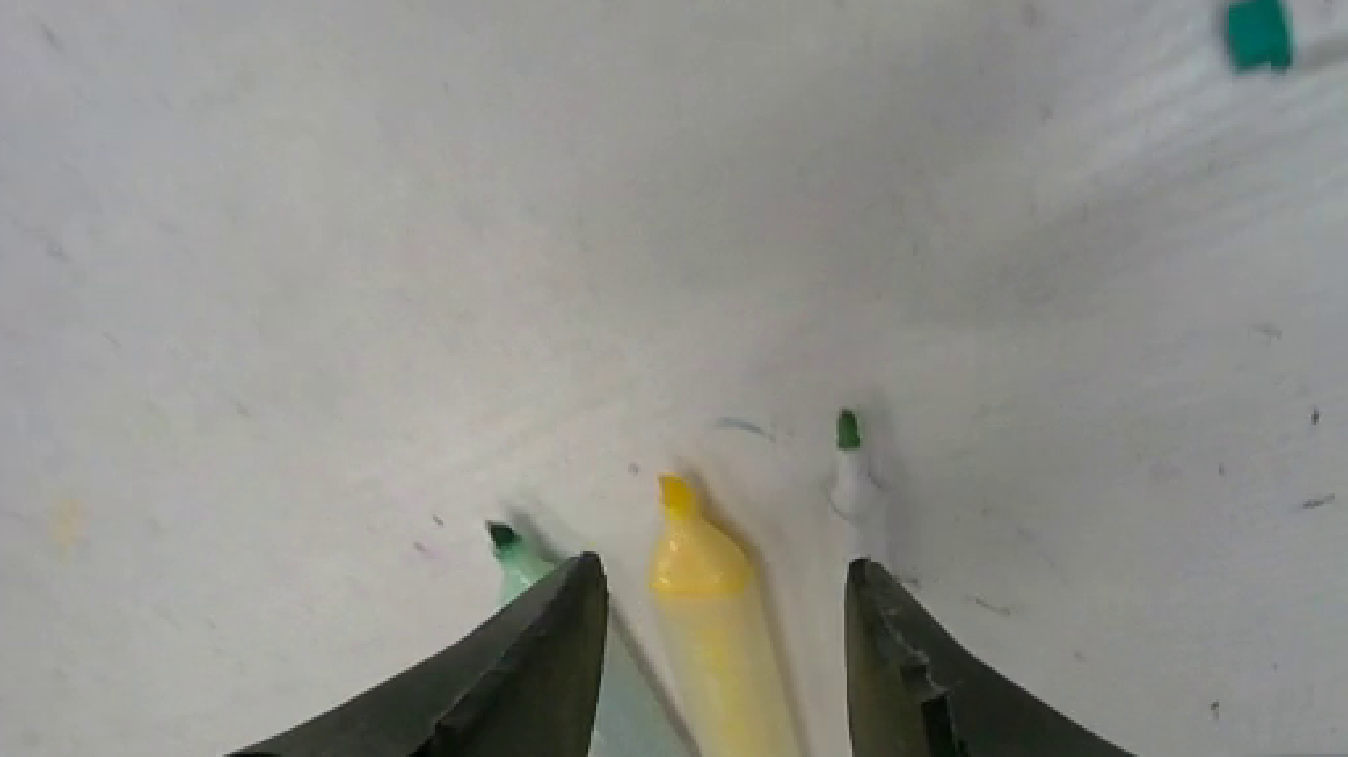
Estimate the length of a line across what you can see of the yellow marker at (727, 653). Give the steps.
Actual size ≈ 2.3 cm
Edge pixels: (672, 668), (769, 642)
Apparent size = √((769 − 672)² + (668 − 642)²) = 100 px
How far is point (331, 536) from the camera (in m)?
0.248
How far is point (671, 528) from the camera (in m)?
0.211
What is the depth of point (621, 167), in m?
0.181
